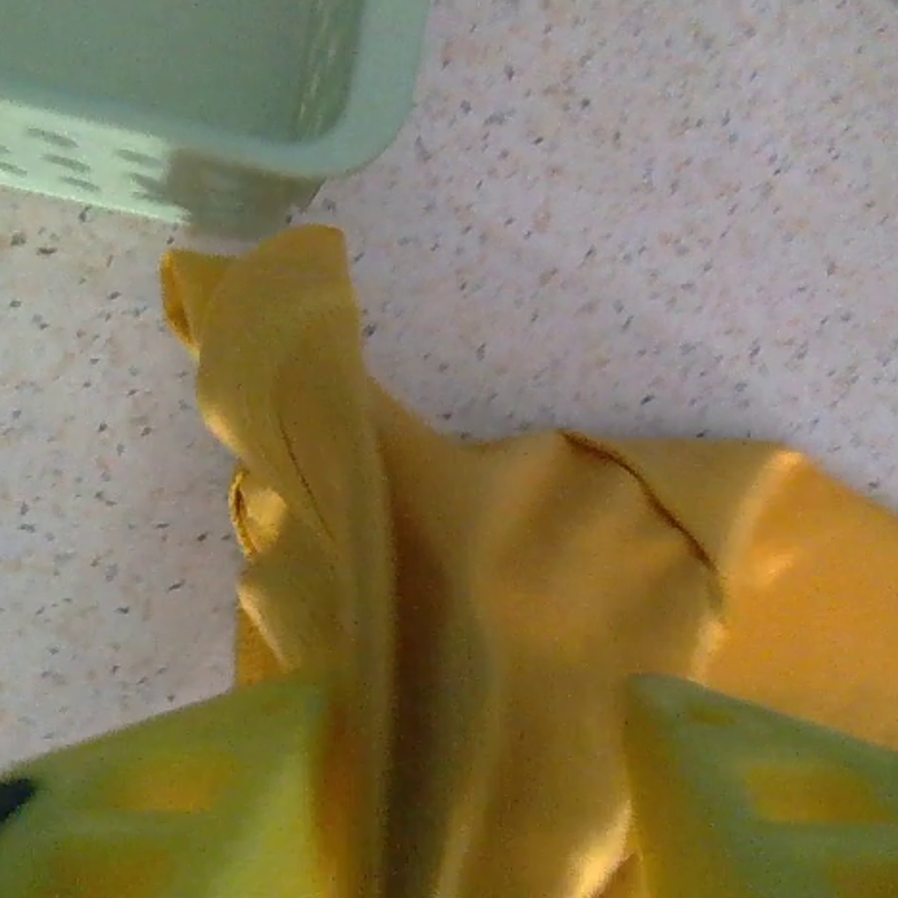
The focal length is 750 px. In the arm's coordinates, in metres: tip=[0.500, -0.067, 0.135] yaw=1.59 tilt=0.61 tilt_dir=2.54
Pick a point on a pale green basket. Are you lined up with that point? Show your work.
Pale green basket: at (202, 100)
Where the gripper would land if lowered vertically: (321, 568)
Gap right in the picture ~ -0.032 m
Gap up in the picture ~ 0.123 m
Picture right, in the arm's axes = (cos(yaw), sin(yaw)) = (cos(1.59), sin(1.59)) = (-0.019, 1.000)
Picture up, in the arm's axes = (-sin(yaw), cos(yaw)) = (-1.000, -0.019)
Move = gap right * picture right + gap up * picture up = -0.032 * (-0.019, 1.000) + 0.123 * (-1.000, -0.019) = (-0.122, -0.034) m
New position = tip + move = (0.500, -0.067) + (-0.122, -0.034) = (0.378, -0.101) m
Distance to move = sqrt((-0.122)**2 + (-0.034)**2) = 0.127 m
Lined up (within 0.02 m)? 0.127 >= 0.02, so no
